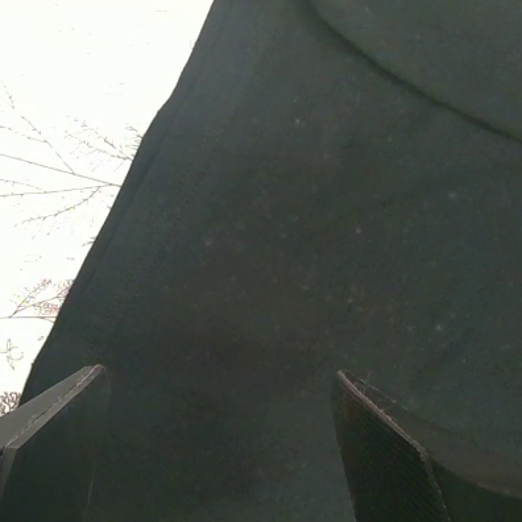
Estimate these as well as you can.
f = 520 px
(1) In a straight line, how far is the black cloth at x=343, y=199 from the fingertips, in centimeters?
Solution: about 10.2 centimeters
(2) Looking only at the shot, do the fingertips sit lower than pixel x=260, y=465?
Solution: no
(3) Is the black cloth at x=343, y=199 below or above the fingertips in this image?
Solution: above
